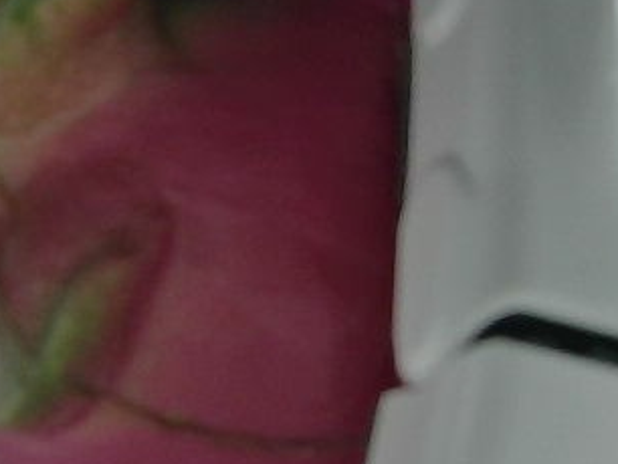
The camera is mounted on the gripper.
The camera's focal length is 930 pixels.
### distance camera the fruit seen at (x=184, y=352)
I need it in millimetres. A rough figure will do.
around 86mm

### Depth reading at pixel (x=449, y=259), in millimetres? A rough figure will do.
around 71mm

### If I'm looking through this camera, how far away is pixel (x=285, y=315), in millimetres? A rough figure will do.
around 85mm

